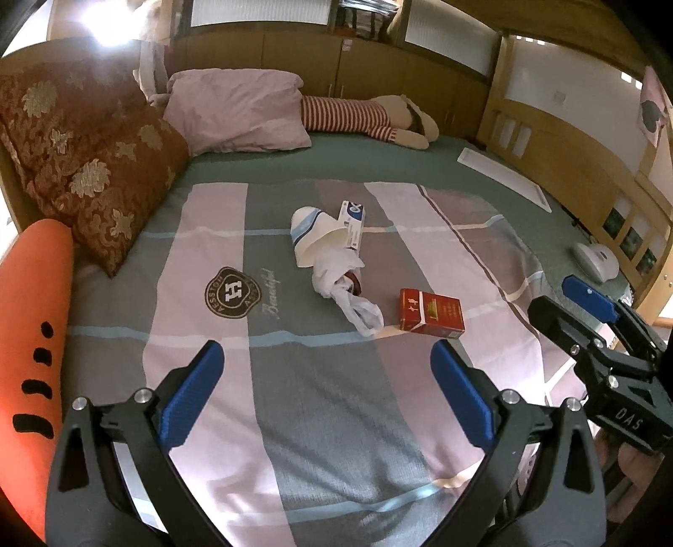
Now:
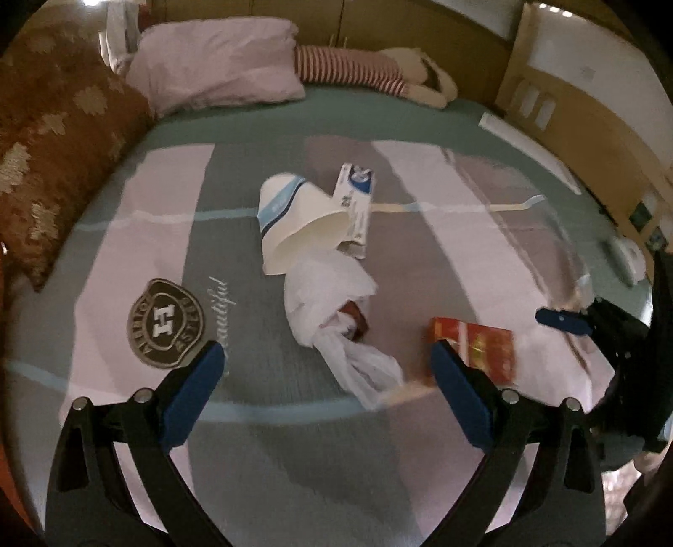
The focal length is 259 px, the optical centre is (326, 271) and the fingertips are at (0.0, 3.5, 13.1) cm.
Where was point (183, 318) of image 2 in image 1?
[248, 289]
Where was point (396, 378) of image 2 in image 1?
[379, 319]
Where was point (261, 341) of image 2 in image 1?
[297, 303]
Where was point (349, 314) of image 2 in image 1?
[350, 278]
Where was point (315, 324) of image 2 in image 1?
[332, 282]
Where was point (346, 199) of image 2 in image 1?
[346, 223]
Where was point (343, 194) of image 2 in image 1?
[344, 220]
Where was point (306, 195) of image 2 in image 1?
[322, 219]
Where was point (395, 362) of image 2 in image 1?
[378, 309]
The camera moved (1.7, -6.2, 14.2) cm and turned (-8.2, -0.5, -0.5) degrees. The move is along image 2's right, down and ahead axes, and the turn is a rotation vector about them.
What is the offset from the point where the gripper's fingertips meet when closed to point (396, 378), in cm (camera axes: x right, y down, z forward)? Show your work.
Match in image 1: (379, 319)
Lens distortion: too large to triangulate
Estimated depth ≈ 17.0 cm
Right of the camera ≈ 5.0 cm
Down from the camera ≈ 7.8 cm
From the fingertips = (right, down, depth) − fingertips = (5.0, 7.8, 17.0) − (0.0, 3.5, 13.1) = (5.0, 4.3, 3.9) cm
Between the fingers? no
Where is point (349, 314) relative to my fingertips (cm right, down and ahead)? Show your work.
Match in image 1: (350, 278)
Lens distortion: small
Corrected for the turn = (350, 278) rotated by (8.2, 0.5, 0.5) degrees = (353, 241)
Shift in y = 241 − 314 = -73 px
Pixels from centre = 241 − 271 = -30 px
Depth = (focal length × move down − pixels from centre × move ahead) ÷ shift = (259 × (-6.2) − (-30) × 14.2) ÷ (-73) = (-1605.8 − (-426)) ÷ (-73) = -1179.8 ÷ (-73) = 16.2 cm
Right of the camera = (x − centre x) × depth ÷ focal length = (349 − 326) × 16.2 ÷ 259 = 1.4 cm
Down from the camera = (y − centre y) × depth ÷ focal length = (314 − 271) × 16.2 ÷ 259 = 2.7 cm
From the fingertips = (right, down, depth) − fingertips = (1.4, 2.7, 16.2) − (0.0, 3.5, 13.1) = (1.4, -0.8, 3.1) cm
Between the fingers? no
